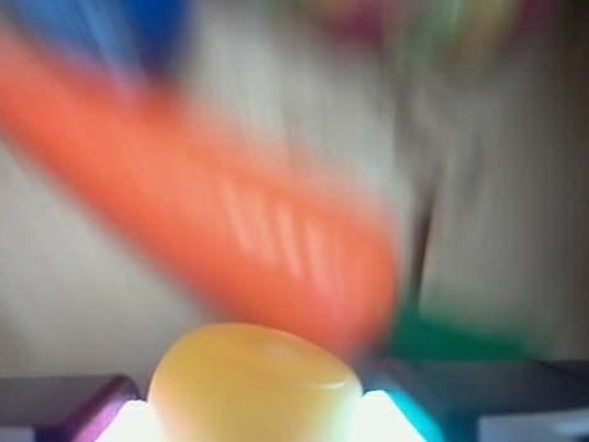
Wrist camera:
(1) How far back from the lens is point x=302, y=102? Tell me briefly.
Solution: 10.1 centimetres from the camera.
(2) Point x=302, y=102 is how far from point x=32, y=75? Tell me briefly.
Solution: About 6.2 centimetres apart.
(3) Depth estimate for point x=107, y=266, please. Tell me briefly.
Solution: Its depth is about 8.7 centimetres.
